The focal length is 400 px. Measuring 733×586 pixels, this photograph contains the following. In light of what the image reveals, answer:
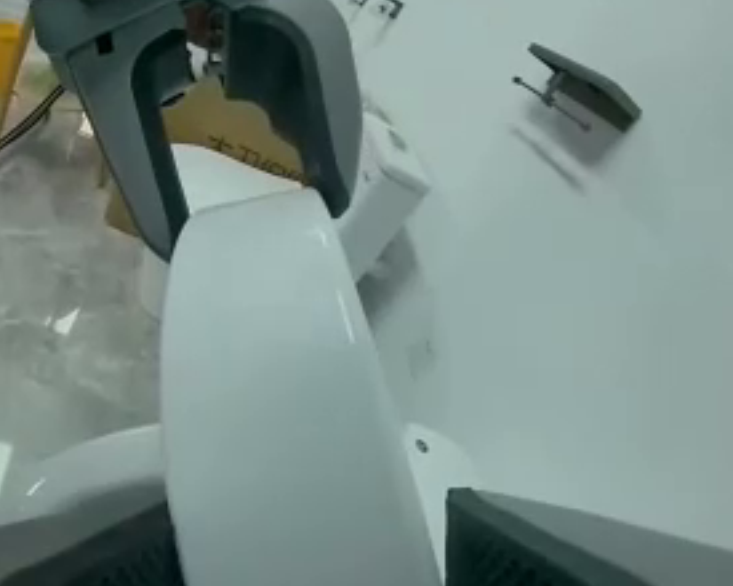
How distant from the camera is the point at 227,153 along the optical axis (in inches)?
45.92

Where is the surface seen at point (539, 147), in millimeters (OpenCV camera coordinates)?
(392, -323, 850)

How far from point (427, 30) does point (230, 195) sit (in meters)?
1.286

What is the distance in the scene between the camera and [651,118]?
2.048 ft

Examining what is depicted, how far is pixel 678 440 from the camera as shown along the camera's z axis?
0.449m

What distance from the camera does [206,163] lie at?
1042 millimetres

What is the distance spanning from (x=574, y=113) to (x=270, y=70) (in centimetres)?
83.2

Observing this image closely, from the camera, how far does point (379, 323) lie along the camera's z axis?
1166 millimetres

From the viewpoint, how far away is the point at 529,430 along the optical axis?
65.2cm

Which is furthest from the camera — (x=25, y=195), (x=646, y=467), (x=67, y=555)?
(x=25, y=195)

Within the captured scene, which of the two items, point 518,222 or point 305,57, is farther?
point 518,222

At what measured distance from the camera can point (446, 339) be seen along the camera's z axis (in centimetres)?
91.1

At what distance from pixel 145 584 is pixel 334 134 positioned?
158mm

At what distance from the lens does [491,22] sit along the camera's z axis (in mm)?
1194

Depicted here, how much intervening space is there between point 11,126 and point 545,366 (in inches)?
79.95

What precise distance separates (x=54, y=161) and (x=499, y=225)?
1613 mm

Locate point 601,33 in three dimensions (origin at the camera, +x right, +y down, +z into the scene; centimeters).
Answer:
(54.7, -58.8, 77.1)

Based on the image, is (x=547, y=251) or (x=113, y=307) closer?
(x=547, y=251)

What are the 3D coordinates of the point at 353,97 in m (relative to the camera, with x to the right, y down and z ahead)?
(-0.005, -0.083, 0.160)

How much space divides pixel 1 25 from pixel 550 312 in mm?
2341

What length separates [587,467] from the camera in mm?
542

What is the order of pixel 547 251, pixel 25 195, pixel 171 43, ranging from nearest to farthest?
1. pixel 171 43
2. pixel 547 251
3. pixel 25 195

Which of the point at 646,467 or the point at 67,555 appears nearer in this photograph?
the point at 67,555
